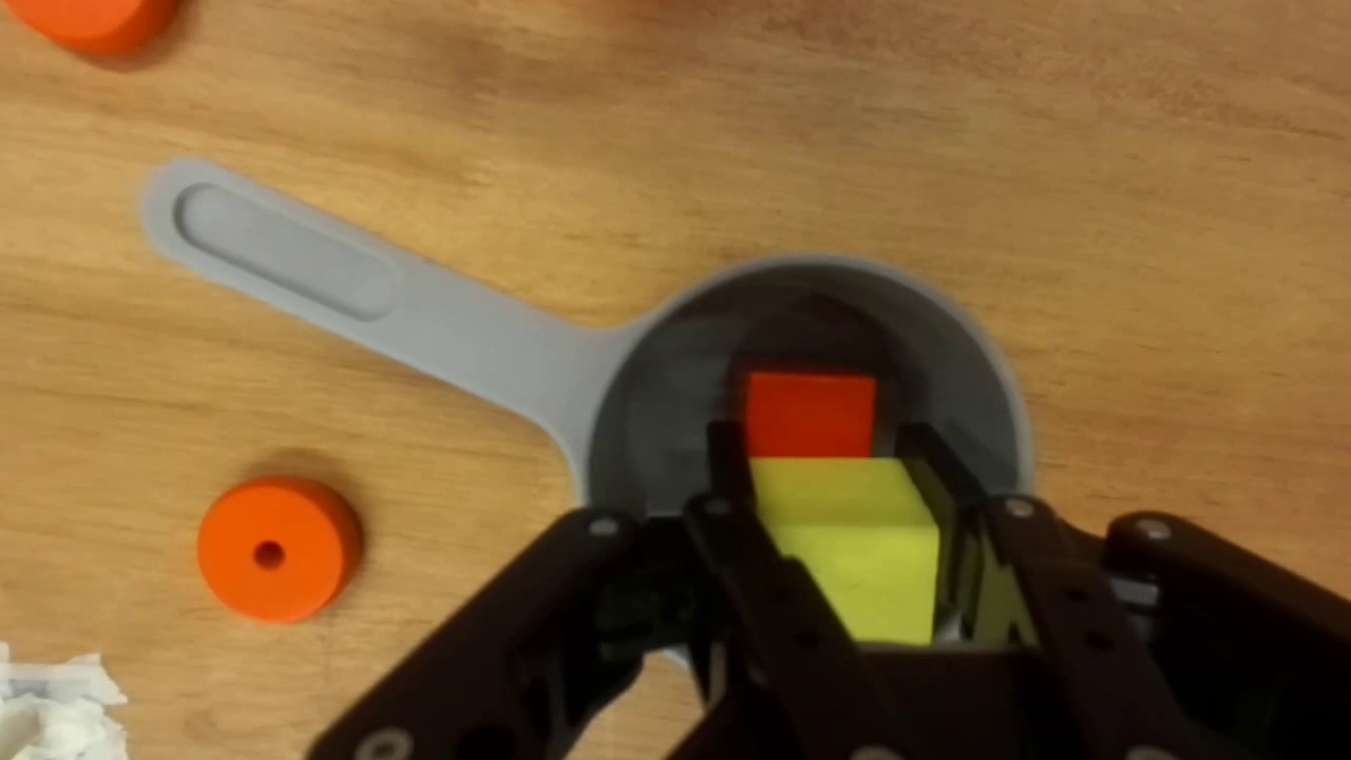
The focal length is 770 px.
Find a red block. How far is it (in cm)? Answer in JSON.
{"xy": [812, 416], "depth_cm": 16.9}
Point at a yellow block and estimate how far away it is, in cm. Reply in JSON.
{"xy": [854, 538], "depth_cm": 14.0}
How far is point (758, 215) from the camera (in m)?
0.194
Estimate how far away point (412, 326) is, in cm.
19.3
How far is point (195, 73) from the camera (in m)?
0.182
